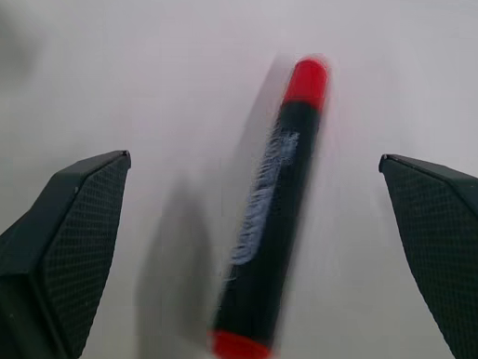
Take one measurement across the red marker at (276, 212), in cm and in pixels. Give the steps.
True span ≈ 1.6 cm
Edges: (247, 206), (299, 217)
Span in the image = sqrt((299 - 247)^2 + (217 - 206)^2) = 53 px
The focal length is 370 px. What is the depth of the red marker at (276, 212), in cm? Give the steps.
Distance = focal length * true span / span in the image = 370 * 1.6 / 53 = 11.2 cm
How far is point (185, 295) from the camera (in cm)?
10.6
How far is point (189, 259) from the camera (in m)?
0.112
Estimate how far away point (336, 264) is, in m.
0.113
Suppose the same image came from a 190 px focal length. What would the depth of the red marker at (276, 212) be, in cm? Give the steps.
Distance = focal length * true span / span in the image = 190 * 1.6 / 53 = 5.7 cm
